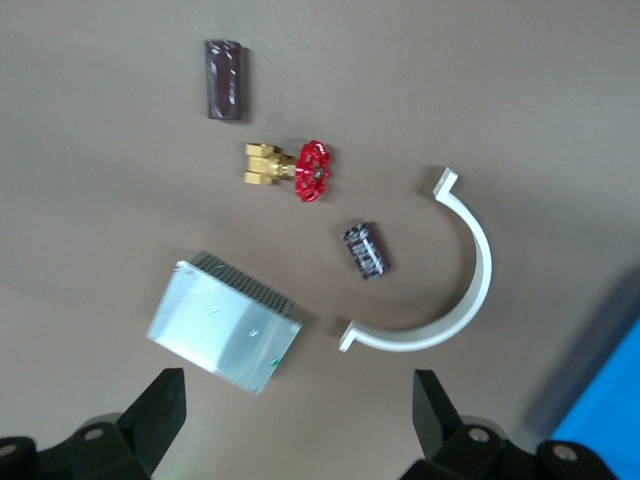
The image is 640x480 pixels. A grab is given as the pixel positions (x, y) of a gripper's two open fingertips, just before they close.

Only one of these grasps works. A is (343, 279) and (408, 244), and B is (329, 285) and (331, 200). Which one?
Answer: A

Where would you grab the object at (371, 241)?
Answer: [[344, 259], [389, 236]]

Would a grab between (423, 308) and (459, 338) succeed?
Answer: Yes

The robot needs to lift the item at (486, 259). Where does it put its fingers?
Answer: [[449, 262], [499, 302]]

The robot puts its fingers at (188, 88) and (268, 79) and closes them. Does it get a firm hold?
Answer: Yes

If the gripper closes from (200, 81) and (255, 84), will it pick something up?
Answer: Yes

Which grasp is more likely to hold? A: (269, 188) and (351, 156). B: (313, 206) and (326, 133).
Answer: B

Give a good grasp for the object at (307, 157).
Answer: [[291, 129], [326, 213]]

